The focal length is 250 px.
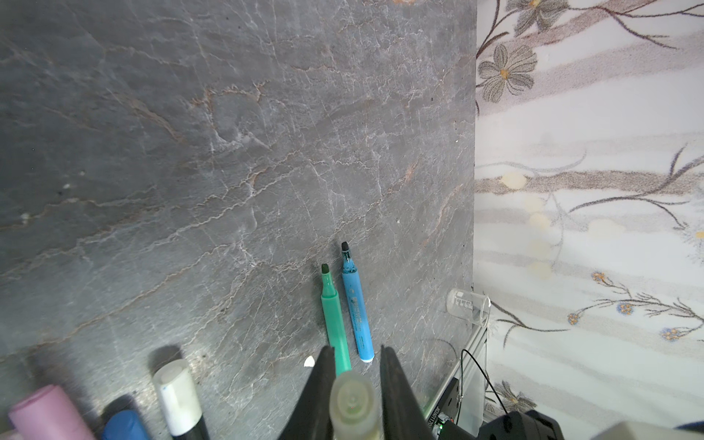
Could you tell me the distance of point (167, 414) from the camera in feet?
0.405

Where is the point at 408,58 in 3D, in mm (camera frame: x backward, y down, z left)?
(-281, -170, -56)

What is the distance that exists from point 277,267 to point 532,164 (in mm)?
540

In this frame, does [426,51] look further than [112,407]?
Yes

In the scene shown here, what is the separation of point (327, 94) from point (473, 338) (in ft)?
1.866

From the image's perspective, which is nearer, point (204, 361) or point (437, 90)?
point (204, 361)

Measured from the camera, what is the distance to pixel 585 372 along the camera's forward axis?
51.8 centimetres

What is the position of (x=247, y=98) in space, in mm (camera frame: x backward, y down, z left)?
(-152, -69, 70)

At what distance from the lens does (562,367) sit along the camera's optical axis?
54.4cm

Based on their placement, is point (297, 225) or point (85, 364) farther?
point (297, 225)

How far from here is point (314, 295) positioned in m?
0.202

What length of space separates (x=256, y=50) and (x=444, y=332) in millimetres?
454

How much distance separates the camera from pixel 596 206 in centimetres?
45.1

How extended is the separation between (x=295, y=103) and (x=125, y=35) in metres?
0.089

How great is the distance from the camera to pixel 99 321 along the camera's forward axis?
11.1 centimetres

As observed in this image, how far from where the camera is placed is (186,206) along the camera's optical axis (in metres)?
0.132

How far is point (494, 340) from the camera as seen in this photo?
0.633 metres
